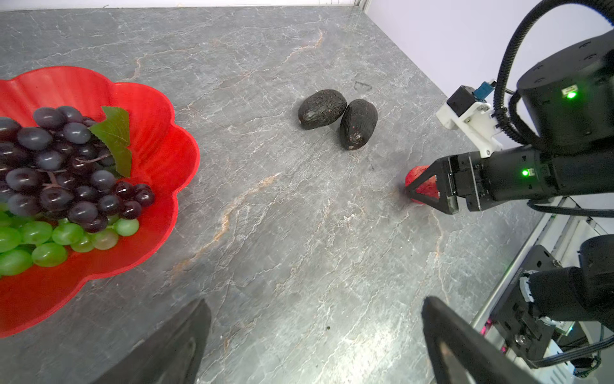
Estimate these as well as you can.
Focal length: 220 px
Need depth of the blackish avocado seen at (322, 107) from the camera. Round it. 34 cm.
What would the blackish avocado seen at (322, 107) measure tip to tip? Round it. 8 cm.
